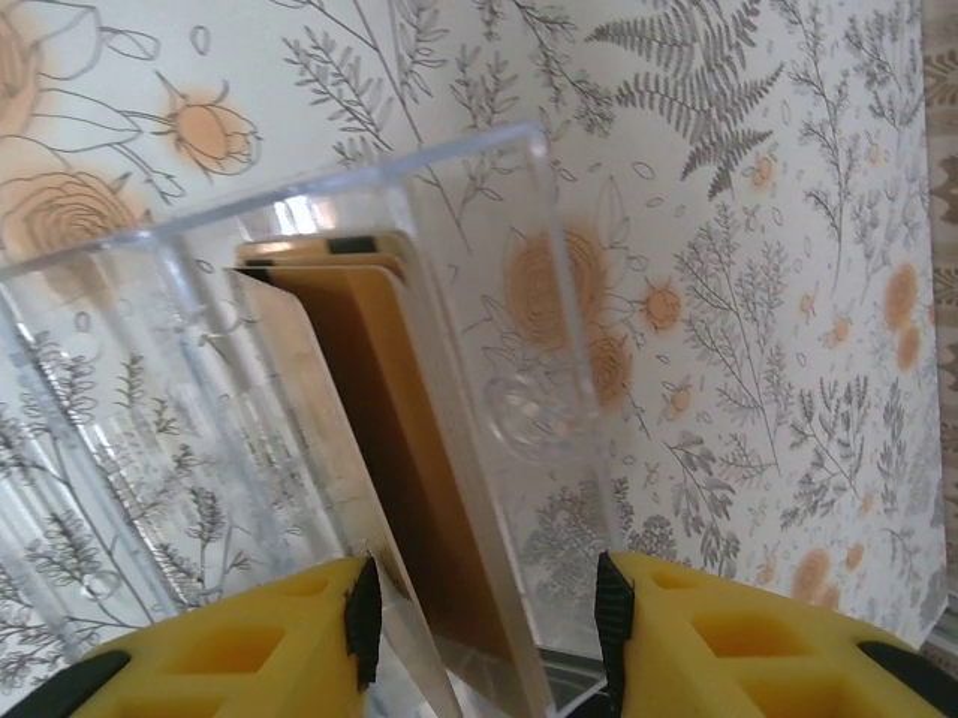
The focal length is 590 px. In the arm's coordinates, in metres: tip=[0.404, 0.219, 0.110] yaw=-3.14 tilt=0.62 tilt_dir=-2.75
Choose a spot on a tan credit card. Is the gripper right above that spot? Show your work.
Tan credit card: pixel (404, 449)
Where the gripper would land: (490, 581)
Offset right in the picture ≈ -0.013 m
Offset up in the picture ≈ 0.024 m
Picture right, in the arm's axes = (cos(yaw), sin(yaw)) = (cos(-3.14), sin(-3.14)) = (-1.000, -0.002)
Picture up, in the arm's axes = (-sin(yaw), cos(yaw)) = (0.002, -1.000)
Move = offset right · picture right + offset up · picture up = -0.013 · (-1.000, -0.002) + 0.024 · (0.002, -1.000) = (0.013, -0.024) m
New position = tip + move = (0.404, 0.219) + (0.013, -0.024) = (0.417, 0.195) m
Length of the move = √(0.013² + (-0.024)²) = 0.027 m
Lined up (within 0.02 m)? 0.027 ≥ 0.02, so no
